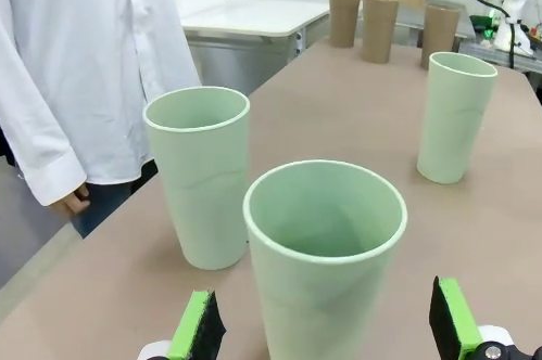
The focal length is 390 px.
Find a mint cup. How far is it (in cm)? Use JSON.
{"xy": [326, 221], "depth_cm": 25.6}
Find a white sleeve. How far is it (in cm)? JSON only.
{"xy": [49, 164], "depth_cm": 56.1}
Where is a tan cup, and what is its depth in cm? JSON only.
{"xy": [379, 8], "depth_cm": 83.4}
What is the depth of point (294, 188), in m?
0.243
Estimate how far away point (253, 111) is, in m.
0.673
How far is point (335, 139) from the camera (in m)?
0.592
